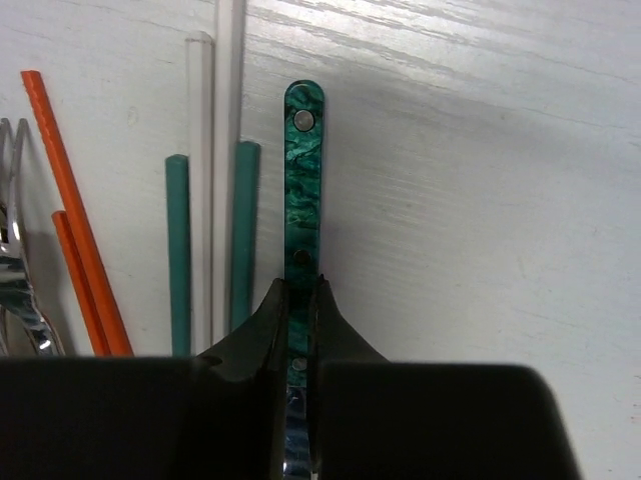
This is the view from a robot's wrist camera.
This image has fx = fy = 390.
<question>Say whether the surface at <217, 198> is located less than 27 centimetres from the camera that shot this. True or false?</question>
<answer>True</answer>
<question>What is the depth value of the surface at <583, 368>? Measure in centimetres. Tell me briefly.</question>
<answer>15.7 centimetres or so.</answer>
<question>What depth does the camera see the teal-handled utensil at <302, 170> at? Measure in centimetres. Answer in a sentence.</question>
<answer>I'd say 12.7 centimetres.</answer>
